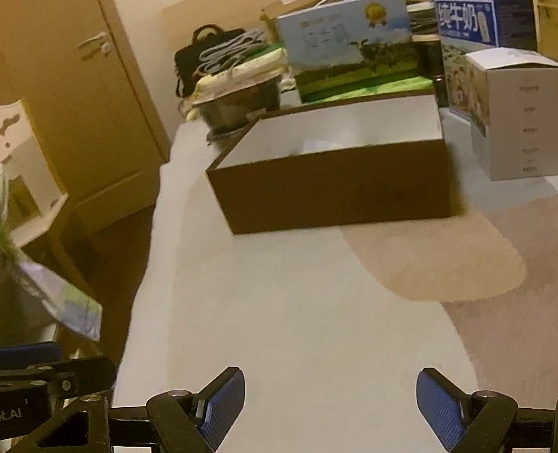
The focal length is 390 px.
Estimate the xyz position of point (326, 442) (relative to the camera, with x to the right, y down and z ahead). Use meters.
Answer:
(0.037, 0.184, 0.300)

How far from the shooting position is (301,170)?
533mm

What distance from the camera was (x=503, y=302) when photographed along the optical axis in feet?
1.178

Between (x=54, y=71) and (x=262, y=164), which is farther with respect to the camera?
(x=54, y=71)

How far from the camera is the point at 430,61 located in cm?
80.9

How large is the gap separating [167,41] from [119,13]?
1.018ft

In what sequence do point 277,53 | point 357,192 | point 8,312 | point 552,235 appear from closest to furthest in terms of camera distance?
point 552,235 < point 357,192 < point 8,312 < point 277,53

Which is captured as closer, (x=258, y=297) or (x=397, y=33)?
(x=258, y=297)

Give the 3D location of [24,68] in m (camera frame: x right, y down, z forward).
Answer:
(-1.375, -0.886, 1.672)

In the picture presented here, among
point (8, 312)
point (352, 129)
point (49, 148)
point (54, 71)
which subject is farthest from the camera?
point (49, 148)

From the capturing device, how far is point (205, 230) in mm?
684

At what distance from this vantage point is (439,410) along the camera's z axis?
0.320ft

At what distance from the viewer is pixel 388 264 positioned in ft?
1.535

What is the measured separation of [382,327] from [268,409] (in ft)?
0.473

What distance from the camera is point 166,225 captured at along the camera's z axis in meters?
0.757

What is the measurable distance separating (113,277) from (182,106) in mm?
835

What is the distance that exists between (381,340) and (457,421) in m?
0.304

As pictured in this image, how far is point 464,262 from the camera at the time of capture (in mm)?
429

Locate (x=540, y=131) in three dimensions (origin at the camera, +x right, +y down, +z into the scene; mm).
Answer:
(383, -158, 489)

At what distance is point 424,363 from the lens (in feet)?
1.098

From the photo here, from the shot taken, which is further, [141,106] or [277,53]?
[141,106]

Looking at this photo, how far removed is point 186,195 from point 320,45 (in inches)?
16.79

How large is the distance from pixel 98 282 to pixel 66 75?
43.06 inches
